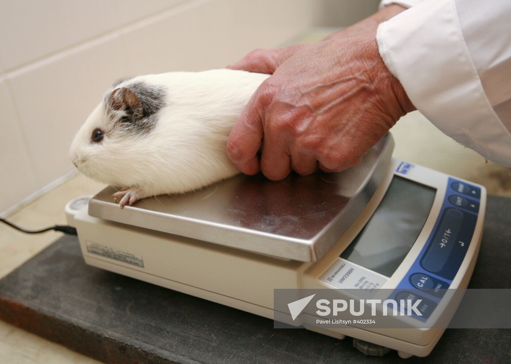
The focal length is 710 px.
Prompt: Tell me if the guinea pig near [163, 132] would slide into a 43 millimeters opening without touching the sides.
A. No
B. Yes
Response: A

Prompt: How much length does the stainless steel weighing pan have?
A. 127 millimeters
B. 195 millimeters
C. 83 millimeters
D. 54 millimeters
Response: B

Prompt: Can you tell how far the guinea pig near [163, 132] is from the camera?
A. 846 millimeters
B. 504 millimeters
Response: B

